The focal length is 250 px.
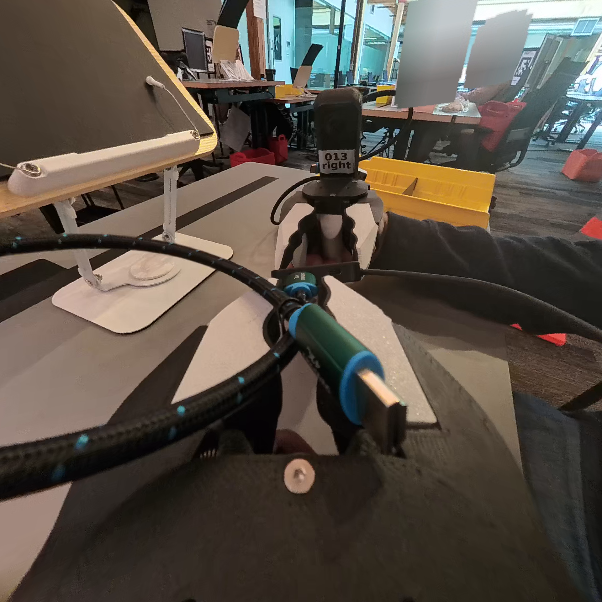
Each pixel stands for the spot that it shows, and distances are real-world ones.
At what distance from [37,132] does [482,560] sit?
37.4 cm

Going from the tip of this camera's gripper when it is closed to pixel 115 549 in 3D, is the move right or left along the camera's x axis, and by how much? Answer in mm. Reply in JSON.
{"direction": "left", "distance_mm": 30}

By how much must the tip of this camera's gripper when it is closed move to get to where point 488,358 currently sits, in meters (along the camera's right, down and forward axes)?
(0.216, 0.077, 0.149)

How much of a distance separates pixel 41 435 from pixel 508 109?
9.085ft

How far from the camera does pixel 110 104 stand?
0.928ft

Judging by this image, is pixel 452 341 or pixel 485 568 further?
pixel 452 341

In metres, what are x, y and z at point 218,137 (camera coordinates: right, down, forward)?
(-1.168, -2.320, 3.584)

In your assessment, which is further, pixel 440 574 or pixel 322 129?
pixel 322 129

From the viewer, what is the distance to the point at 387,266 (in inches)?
13.66

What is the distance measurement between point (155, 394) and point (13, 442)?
27.3 centimetres

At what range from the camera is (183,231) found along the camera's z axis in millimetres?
505

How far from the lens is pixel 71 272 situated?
0.397m

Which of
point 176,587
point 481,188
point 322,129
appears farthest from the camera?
point 481,188

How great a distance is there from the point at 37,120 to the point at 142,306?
8.06 inches

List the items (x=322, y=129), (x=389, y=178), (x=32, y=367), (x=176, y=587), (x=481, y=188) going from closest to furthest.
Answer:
(x=176, y=587) → (x=322, y=129) → (x=32, y=367) → (x=481, y=188) → (x=389, y=178)

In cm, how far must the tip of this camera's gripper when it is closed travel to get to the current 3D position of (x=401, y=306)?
25.4

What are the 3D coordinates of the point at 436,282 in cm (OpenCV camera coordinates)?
(18.7, -2.6, 34.7)

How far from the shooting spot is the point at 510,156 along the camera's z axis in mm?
2049

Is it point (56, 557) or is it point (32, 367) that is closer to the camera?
point (56, 557)

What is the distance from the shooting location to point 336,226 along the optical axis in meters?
0.281

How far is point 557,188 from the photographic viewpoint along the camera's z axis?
2967 mm

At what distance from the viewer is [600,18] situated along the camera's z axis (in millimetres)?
3937

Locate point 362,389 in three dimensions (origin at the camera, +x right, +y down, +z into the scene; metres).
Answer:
(0.014, 0.021, 0.059)

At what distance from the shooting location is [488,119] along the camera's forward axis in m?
1.866

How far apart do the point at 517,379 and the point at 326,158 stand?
1.281m

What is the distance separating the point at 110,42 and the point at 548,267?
589 millimetres

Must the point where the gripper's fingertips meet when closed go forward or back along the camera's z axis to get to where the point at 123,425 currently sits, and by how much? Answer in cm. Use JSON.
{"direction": "back", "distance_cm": 9.2}
